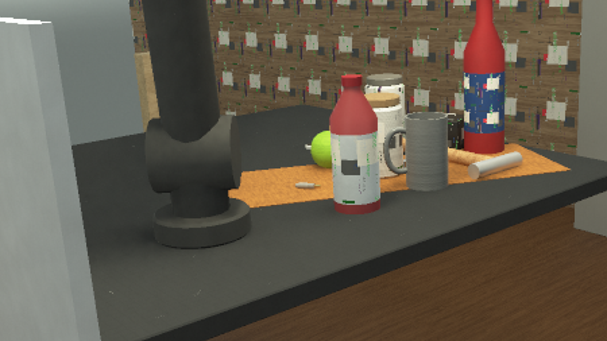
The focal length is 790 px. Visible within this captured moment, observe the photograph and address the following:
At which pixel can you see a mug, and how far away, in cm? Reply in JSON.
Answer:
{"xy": [422, 151], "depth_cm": 122.8}

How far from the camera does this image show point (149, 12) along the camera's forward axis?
98.8 centimetres

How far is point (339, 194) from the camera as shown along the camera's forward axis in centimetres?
116.1

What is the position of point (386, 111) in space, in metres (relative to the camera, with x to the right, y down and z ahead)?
(0.137, -0.097, 1.291)

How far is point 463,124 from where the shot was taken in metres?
1.497

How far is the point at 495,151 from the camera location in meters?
1.447

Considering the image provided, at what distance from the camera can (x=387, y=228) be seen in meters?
1.087

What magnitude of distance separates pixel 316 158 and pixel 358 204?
262 millimetres

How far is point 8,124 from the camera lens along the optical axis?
797 millimetres

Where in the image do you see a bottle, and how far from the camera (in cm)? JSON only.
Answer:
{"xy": [484, 82], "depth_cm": 141.2}

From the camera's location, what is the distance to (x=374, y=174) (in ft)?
3.777

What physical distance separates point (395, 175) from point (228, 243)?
14.67 inches

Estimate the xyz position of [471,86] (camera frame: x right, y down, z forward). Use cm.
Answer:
(30.7, -15.3, 142.7)

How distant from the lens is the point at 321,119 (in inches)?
73.45
